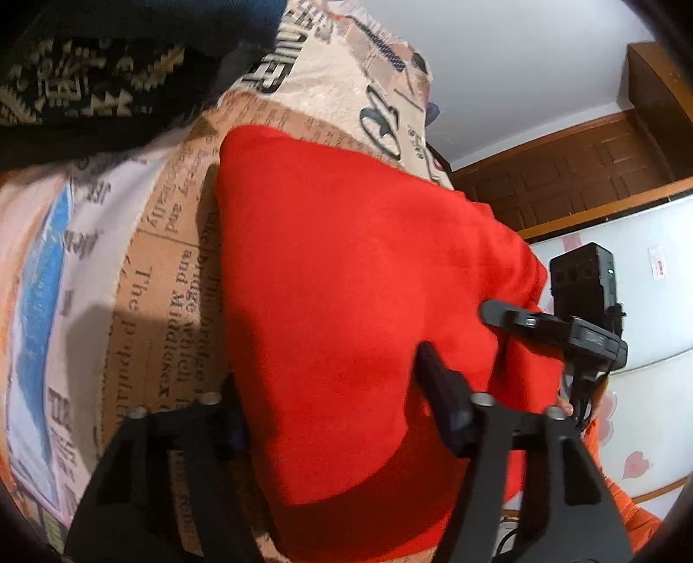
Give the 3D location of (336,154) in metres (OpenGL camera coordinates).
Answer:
(-0.005, 0.058, -0.116)

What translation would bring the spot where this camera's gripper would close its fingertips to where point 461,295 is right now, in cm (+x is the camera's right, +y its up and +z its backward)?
(6.8, 2.5, -1.7)

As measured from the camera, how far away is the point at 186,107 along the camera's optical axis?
12.9 cm

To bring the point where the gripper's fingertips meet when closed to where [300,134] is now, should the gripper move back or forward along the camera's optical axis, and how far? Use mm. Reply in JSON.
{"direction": "forward", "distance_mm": 67}

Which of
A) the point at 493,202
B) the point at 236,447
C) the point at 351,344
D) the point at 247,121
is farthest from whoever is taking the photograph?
the point at 493,202

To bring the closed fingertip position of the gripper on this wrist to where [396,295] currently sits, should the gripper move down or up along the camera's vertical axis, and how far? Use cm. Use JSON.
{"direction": "up", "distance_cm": 2.8}

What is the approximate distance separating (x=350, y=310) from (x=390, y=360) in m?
0.025

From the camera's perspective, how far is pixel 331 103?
21.7 centimetres

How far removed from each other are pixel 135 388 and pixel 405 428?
0.405ft

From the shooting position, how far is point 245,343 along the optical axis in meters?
0.083

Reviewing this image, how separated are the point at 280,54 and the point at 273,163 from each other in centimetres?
20.0

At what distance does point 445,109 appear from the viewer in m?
1.453

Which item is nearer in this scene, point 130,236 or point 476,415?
point 476,415

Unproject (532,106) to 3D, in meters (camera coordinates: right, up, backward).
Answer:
(1.335, 1.241, -1.252)

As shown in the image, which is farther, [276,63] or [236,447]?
[276,63]

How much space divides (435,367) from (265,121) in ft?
0.682

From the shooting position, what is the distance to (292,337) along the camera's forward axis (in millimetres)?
85

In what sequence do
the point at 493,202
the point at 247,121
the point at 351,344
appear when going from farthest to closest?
the point at 493,202 > the point at 247,121 > the point at 351,344

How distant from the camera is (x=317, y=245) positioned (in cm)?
9.5

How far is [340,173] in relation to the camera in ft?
0.358

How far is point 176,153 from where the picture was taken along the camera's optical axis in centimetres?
13.4

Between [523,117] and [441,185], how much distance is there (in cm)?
192.9

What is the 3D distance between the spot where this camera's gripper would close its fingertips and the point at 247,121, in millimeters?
179

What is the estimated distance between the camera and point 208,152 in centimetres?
14.6

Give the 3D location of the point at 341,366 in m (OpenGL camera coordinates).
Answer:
(-0.002, -0.030, -0.087)

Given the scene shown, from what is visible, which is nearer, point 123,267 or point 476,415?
point 476,415

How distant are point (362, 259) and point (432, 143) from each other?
7.050ft
